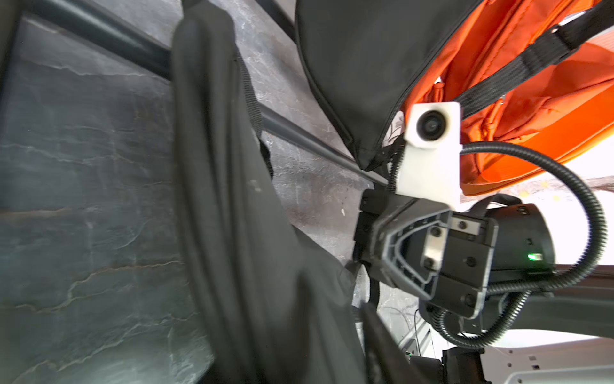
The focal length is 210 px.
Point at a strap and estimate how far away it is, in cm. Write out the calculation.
Position in the image: (557, 44)
Edge pixels: (529, 45), (544, 68)
Apparent span = sqrt((544 - 529)**2 + (68 - 45)**2) = 27 px
True span ~ 2.2 cm
Depth = focal length * true span / apparent span = 210 * 2.2 / 27 = 17.1 cm
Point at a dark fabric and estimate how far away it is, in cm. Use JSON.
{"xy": [374, 79], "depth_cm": 22.3}
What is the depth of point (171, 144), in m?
0.147
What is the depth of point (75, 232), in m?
0.104
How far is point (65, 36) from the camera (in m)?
0.115
